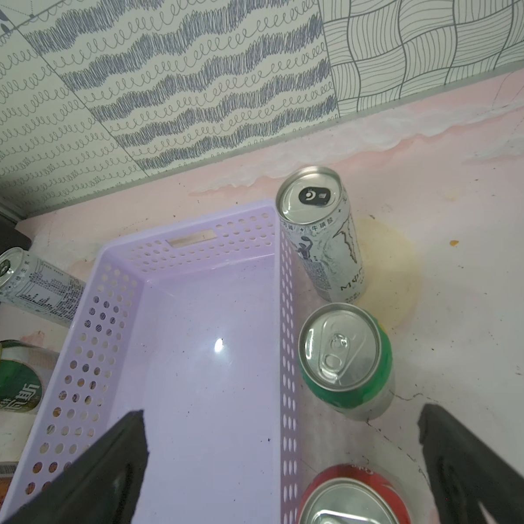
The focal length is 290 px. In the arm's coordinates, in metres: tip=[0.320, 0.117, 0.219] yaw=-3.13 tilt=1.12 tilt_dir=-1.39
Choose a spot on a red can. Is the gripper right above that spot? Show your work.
Red can: pixel (350, 492)
Where the gripper would land: (360, 463)
Gap right in the image ≈ 0.006 m (measured in the arm's xy plane; from this camera angle, the point appears left of the landing spot)
Gap up in the image ≈ -0.018 m
Image right, in the arm's axes = (cos(yaw), sin(yaw)) = (cos(-3.13), sin(-3.13)) = (-1.000, -0.012)
Image up, in the arm's axes = (-sin(yaw), cos(yaw)) = (0.012, -1.000)
Move = gap right × image right + gap up × image up = 0.006 × (-1.000, -0.012) + (-0.018) × (0.012, -1.000) = (-0.006, 0.018) m
New position = tip + move = (0.320, 0.117) + (-0.006, 0.018) = (0.314, 0.135) m
Distance to move = √((-0.006)² + 0.018²) = 0.019 m
Lined up (within 0.02 m)? 0.019 < 0.02, so yes
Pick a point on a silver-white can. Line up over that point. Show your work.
Silver-white can: pixel (312, 199)
Where the gripper would land: (360, 463)
Gap right in the image ≈ 0.005 m (measured in the arm's xy plane; from this camera angle, the point appears left of the landing spot)
Gap up in the image ≈ 0.150 m
Image right, in the arm's axes = (cos(yaw), sin(yaw)) = (cos(-3.13), sin(-3.13)) = (-1.000, -0.012)
Image up, in the arm's axes = (-sin(yaw), cos(yaw)) = (0.012, -1.000)
Move = gap right × image right + gap up × image up = 0.005 × (-1.000, -0.012) + 0.150 × (0.012, -1.000) = (-0.003, -0.150) m
New position = tip + move = (0.320, 0.117) + (-0.003, -0.150) = (0.317, -0.033) m
Distance to move = √((-0.003)² + (-0.150)²) = 0.150 m
Lined up to begin with (within 0.02 m)? 0.150 ≥ 0.02, so no
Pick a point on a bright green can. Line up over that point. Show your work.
Bright green can: pixel (6, 374)
Where the gripper would land: (360, 463)
Gap right in the image ≈ -0.337 m
Gap up in the image ≈ 0.070 m
Image right, in the arm's axes = (cos(yaw), sin(yaw)) = (cos(-3.13), sin(-3.13)) = (-1.000, -0.012)
Image up, in the arm's axes = (-sin(yaw), cos(yaw)) = (0.012, -1.000)
Move = gap right × image right + gap up × image up = -0.337 × (-1.000, -0.012) + 0.070 × (0.012, -1.000) = (0.338, -0.066) m
New position = tip + move = (0.320, 0.117) + (0.338, -0.066) = (0.658, 0.051) m
Distance to move = √(0.338² + (-0.066)²) = 0.344 m
Lined up to begin with (within 0.02 m)? 0.344 ≥ 0.02, so no
